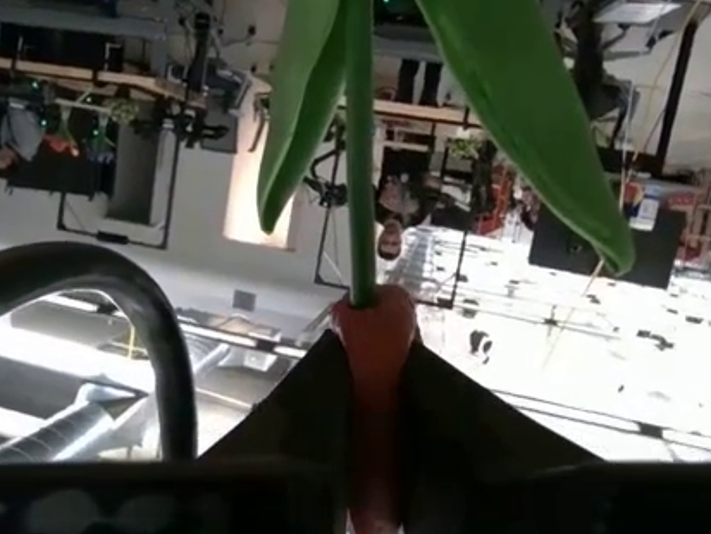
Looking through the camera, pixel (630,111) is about 3.30 meters away.
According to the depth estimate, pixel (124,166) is 3.79 meters from the camera.
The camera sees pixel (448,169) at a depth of 3.23 meters.
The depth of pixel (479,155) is 3.02 meters.
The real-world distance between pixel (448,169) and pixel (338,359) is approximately 3.24 meters.
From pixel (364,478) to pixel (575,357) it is 5.00 meters.
